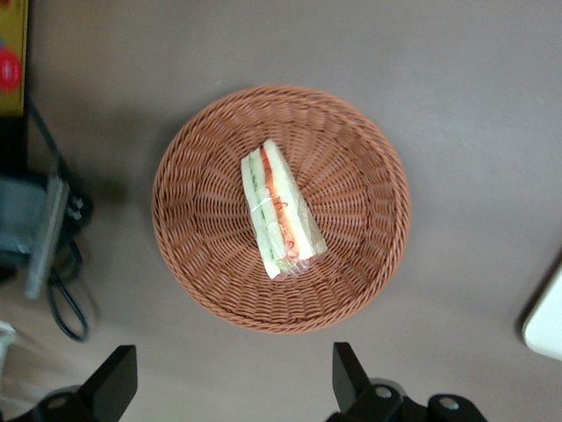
- farther from camera (the spot at pixel 43,107 vs the sandwich at 281,212): the spot at pixel 43,107
- depth of the basket at 193,265: 43 cm
- the spot at pixel 84,127 depth value: 43 cm
